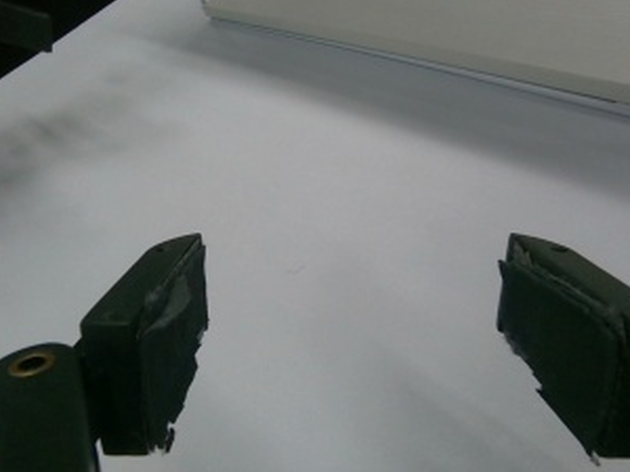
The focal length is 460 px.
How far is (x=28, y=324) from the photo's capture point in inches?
9.40

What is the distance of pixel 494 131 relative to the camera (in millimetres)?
218

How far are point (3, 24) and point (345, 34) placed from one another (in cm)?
21.8

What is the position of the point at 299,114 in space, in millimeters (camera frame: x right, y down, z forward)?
(-9, -73, 275)

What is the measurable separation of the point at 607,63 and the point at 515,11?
0.066 metres

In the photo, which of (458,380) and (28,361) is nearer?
(28,361)

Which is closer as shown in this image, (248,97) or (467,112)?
(467,112)

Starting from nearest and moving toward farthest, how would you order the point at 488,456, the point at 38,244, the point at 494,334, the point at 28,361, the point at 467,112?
1. the point at 28,361
2. the point at 488,456
3. the point at 494,334
4. the point at 467,112
5. the point at 38,244

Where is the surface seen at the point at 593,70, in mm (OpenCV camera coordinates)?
(123, -73, 201)

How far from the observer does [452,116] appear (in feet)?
0.765

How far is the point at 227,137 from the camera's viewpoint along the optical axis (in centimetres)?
28.4

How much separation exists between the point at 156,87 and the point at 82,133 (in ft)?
0.217

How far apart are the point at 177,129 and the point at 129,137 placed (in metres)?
0.041

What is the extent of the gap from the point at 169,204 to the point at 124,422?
0.205m

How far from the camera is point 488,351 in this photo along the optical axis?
0.518ft

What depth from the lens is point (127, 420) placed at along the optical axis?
7.0cm

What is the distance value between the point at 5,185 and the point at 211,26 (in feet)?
0.681

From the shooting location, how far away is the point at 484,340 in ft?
0.526

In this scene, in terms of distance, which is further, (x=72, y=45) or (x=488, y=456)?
(x=72, y=45)

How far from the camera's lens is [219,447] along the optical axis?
0.167m

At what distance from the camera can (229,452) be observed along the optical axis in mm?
164

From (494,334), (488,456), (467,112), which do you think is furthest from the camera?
(467,112)

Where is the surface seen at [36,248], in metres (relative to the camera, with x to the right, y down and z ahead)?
(-0.169, 0.008, 0.276)
